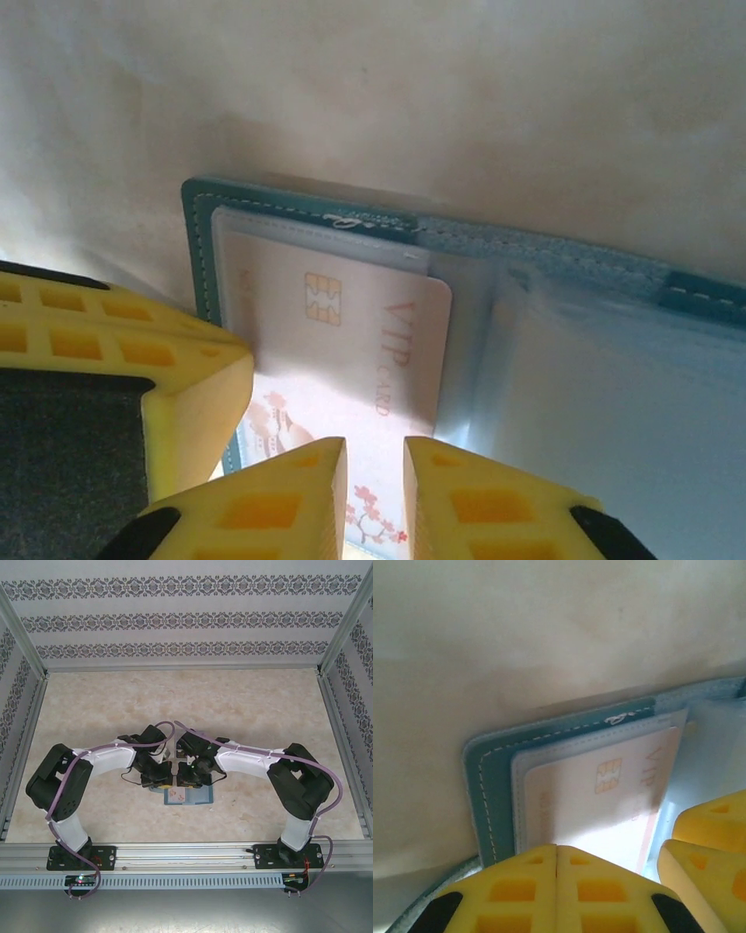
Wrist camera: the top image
- From what the wrist cam shows, up or down to be dead-on the pale credit card located at <350, 338>?
- The gripper should go up.
- For this image, determine the depth of the pale credit card located at <350, 338>. [centimetres] Round it.
- The pale credit card located at <350, 338> sits about 10 cm away.
